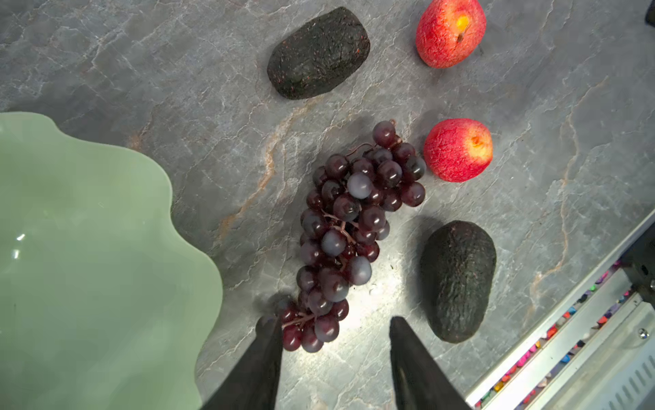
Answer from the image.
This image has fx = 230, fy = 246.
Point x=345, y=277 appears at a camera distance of one hundred fifty-five millimetres.
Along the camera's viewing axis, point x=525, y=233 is two hundred thirty-five millimetres out.
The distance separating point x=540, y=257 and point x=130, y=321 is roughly three hundred eighty-one millimetres.
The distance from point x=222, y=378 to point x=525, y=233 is three hundred thirteen millimetres.
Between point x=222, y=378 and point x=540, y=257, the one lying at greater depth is point x=540, y=257.
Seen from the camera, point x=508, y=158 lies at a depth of two hundred thirty-nine millimetres.
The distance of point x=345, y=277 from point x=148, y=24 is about two hundred sixty-five millimetres.
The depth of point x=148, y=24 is two hundred five millimetres.
